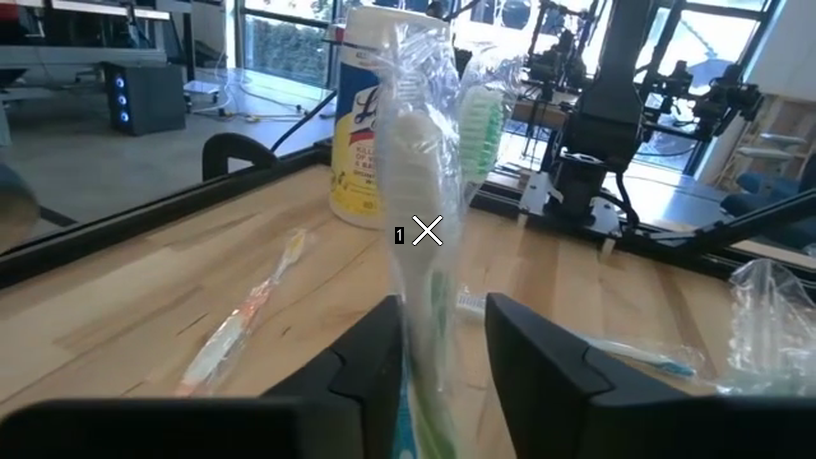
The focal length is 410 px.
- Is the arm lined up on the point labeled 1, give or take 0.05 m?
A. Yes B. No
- A. Yes
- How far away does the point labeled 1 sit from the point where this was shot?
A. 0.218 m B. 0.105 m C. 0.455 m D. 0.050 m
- B. 0.105 m
